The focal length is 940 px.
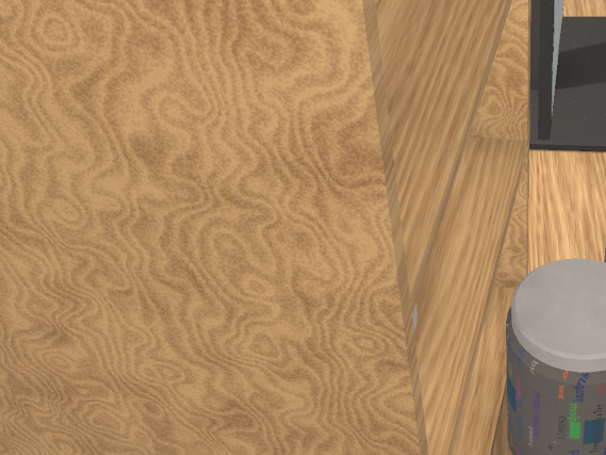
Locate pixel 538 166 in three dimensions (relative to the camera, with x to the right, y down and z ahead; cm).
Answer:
(21.3, -5.5, 84.3)

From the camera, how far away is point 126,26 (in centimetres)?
28.1

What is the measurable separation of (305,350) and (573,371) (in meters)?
0.221

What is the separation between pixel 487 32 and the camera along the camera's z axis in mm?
462

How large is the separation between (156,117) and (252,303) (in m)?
0.086

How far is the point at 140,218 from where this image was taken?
0.341m

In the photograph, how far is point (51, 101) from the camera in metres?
0.313

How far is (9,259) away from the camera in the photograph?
38.5 cm

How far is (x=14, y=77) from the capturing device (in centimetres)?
31.1

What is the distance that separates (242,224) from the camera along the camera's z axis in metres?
0.325

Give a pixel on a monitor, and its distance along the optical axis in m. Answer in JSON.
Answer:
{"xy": [587, 65], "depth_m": 0.928}

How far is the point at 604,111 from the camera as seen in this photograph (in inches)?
34.28

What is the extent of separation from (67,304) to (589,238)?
0.502 m

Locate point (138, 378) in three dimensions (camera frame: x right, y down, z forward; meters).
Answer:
(-0.073, 0.067, 0.418)
